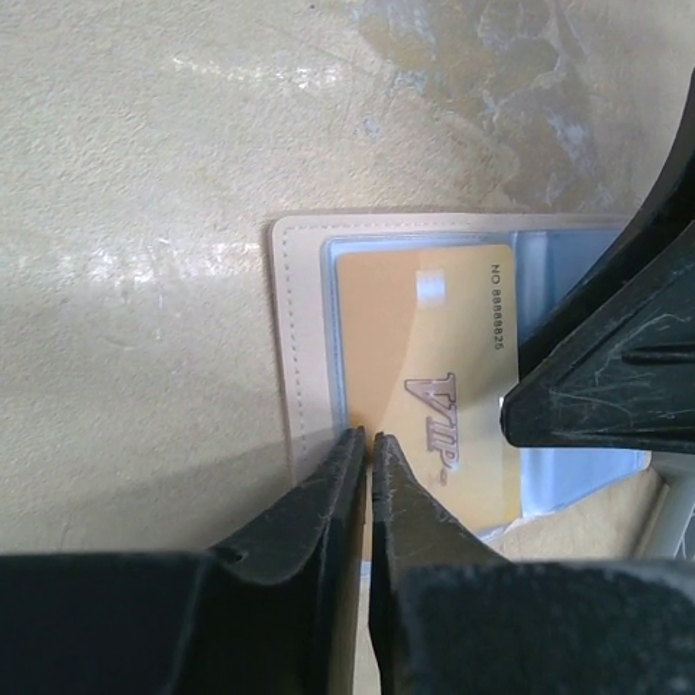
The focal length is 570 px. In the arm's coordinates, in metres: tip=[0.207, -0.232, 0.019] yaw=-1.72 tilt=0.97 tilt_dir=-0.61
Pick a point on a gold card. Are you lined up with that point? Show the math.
Gold card: at (429, 332)
Going straight down, the gripper lands at: (349, 440)
Offset right in the image ≈ 0.020 m
Offset up in the image ≈ 0.030 m
Image right, in the arm's axes = (cos(yaw), sin(yaw)) = (cos(-1.72), sin(-1.72)) = (-0.149, -0.989)
Image up, in the arm's axes = (-sin(yaw), cos(yaw)) = (0.989, -0.149)
Move = offset right × image right + offset up × image up = 0.020 × (-0.149, -0.989) + 0.030 × (0.989, -0.149) = (0.027, -0.024) m
Goal = tip + move = (0.207, -0.232) + (0.027, -0.024) = (0.234, -0.256) m
Length of the move = √(0.027² + (-0.024)²) = 0.036 m
Lined up (within 0.02 m)? 0.036 ≥ 0.02, so no
